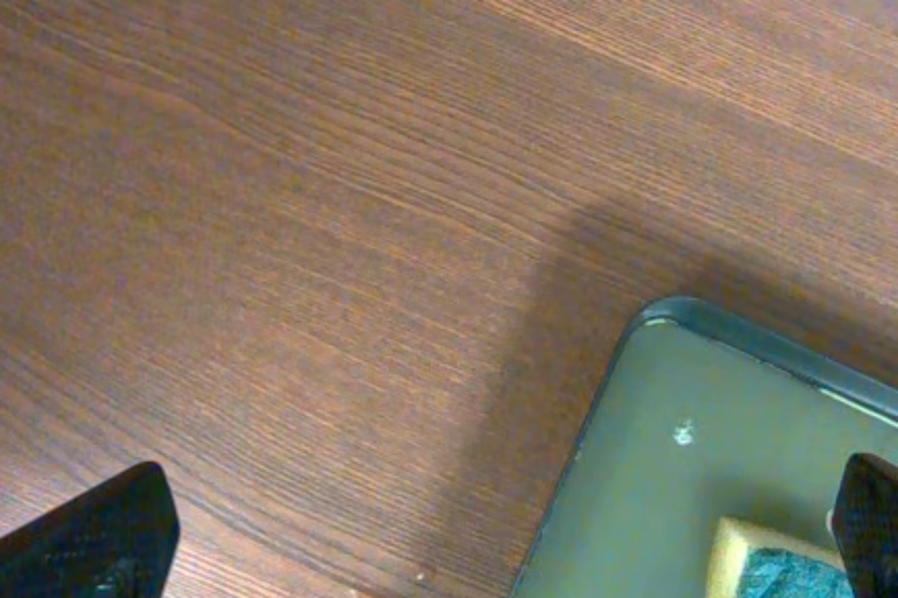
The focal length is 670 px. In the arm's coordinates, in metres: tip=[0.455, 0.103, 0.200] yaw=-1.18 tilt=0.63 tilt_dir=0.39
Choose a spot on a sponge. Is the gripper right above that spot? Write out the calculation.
Sponge: pixel (779, 586)
Going straight down, the gripper lands at: (506, 413)
Error right in the picture ~ 0.107 m
Error up in the picture ~ -0.063 m
Picture right, in the arm's axes = (cos(yaw), sin(yaw)) = (cos(-1.18), sin(-1.18)) = (0.381, -0.925)
Picture up, in the arm's axes = (-sin(yaw), cos(yaw)) = (0.925, 0.381)
Move = error right * picture right + error up * picture up = 0.107 * (0.381, -0.925) + (-0.063) * (0.925, 0.381) = (-0.018, -0.123) m
Goal = tip + move = (0.455, 0.103) + (-0.018, -0.123) = (0.437, -0.020) m
Length of the move = sqrt((-0.018)**2 + (-0.123)**2) = 0.124 m
Lined up (within 0.02 m)? 0.124 >= 0.02, so no
